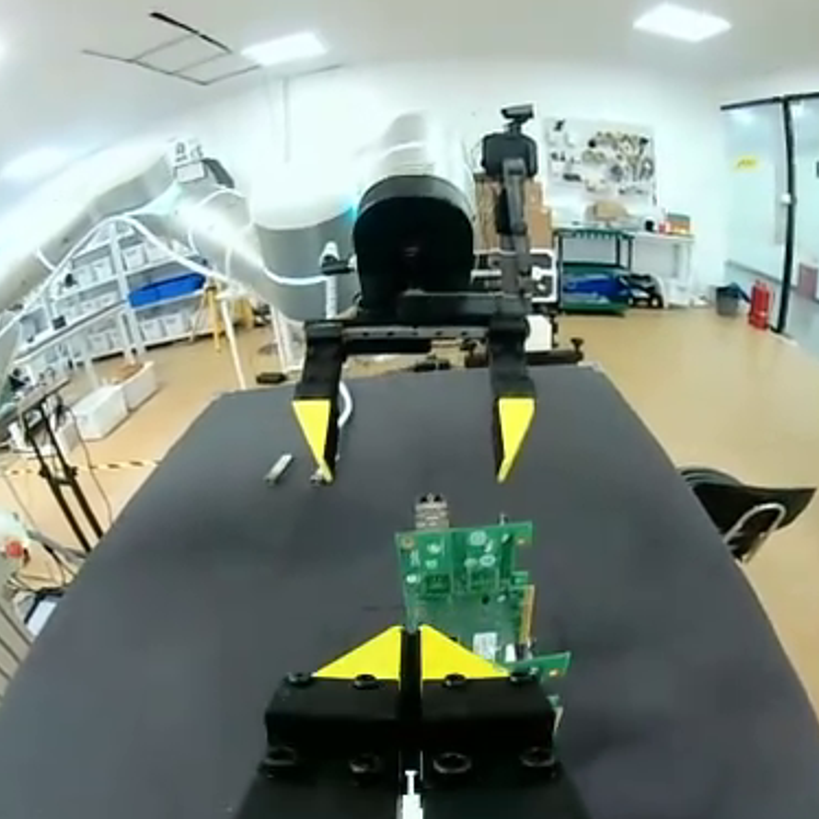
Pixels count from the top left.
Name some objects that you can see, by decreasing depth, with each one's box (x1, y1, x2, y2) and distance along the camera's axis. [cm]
black trash can: [716, 282, 749, 318], 343.8 cm
red fire extinguisher: [747, 280, 773, 331], 315.4 cm
white plastic bin: [120, 361, 158, 410], 292.9 cm
white plastic bin: [72, 385, 127, 440], 253.6 cm
black chair: [679, 466, 817, 563], 72.8 cm
green circuit board: [396, 521, 572, 705], 23.3 cm

